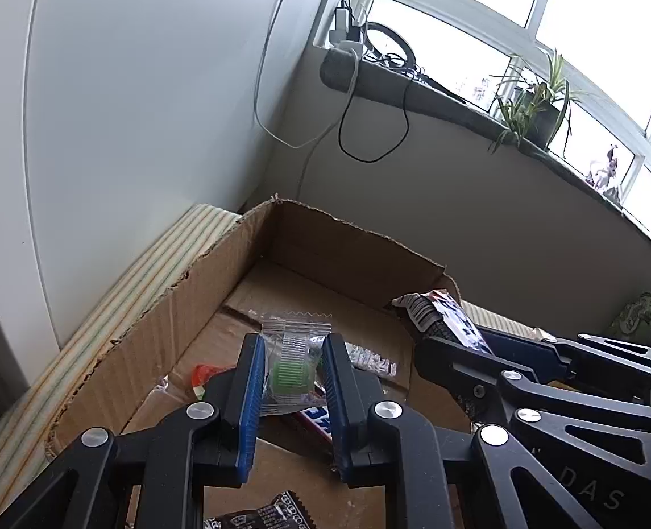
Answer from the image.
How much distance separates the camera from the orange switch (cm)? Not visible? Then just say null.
null

Where in the image do you see the open cardboard box, and how far from the camera (in cm)? Not visible? Then just say null.
(164, 325), 16.7 cm

Give me the depth of the spot at pixel (100, 132). [cm]
15.6

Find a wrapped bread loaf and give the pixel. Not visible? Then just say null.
null

